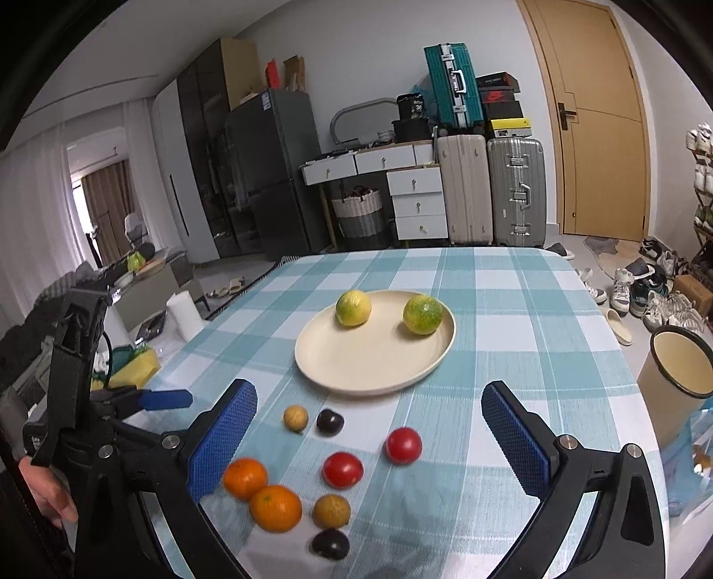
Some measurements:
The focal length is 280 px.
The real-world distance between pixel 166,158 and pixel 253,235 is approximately 1.73 m.
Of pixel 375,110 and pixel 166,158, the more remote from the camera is pixel 166,158.
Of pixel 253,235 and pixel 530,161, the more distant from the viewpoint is pixel 253,235.
